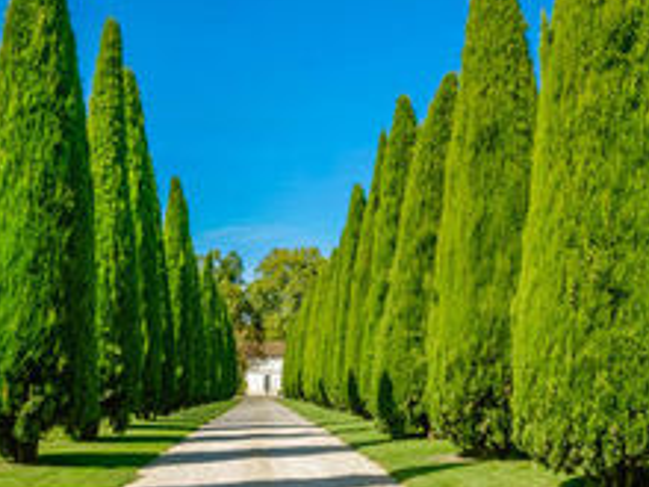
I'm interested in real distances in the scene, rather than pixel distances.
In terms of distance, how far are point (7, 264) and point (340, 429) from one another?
44.7 ft

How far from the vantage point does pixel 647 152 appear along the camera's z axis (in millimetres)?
13130

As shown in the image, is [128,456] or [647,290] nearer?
[647,290]

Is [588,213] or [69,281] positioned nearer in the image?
[588,213]

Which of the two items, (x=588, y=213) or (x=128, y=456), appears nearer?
(x=588, y=213)

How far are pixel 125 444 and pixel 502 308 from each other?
920 centimetres

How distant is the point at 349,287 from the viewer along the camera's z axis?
35878mm

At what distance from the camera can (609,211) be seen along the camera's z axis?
13.0 m

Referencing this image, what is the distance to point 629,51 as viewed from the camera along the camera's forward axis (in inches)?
528

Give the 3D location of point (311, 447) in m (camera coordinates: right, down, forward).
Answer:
(-0.46, 3.99, 22.95)

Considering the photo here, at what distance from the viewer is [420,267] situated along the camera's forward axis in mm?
23078

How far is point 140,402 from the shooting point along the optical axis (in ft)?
96.6

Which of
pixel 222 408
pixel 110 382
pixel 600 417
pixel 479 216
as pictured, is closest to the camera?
pixel 600 417

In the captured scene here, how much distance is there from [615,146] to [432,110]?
1109 centimetres

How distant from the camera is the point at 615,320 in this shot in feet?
41.9

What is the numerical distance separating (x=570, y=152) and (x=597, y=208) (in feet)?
2.38

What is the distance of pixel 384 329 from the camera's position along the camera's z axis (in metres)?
24.7

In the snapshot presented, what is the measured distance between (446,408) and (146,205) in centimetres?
1577

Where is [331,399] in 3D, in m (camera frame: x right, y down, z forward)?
(-0.11, 5.36, 40.24)

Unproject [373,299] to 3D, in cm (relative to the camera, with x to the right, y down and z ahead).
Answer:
(92, 139, 2931)

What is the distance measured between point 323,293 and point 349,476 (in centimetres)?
2930

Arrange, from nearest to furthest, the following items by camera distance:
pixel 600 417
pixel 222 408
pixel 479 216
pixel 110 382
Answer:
1. pixel 600 417
2. pixel 479 216
3. pixel 110 382
4. pixel 222 408

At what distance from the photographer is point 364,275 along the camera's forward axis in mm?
33364
